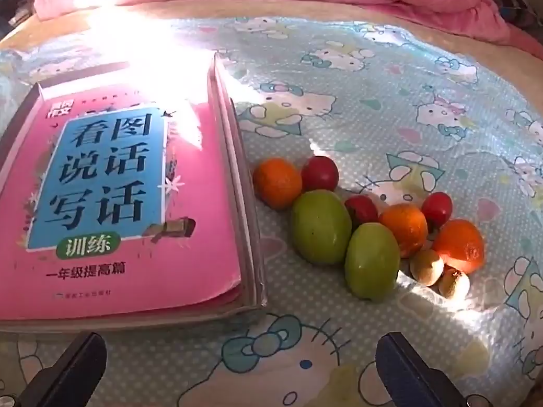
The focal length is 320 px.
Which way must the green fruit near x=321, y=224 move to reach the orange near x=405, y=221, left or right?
Right
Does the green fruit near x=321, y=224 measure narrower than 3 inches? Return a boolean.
True
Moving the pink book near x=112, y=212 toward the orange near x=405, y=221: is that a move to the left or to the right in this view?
Right
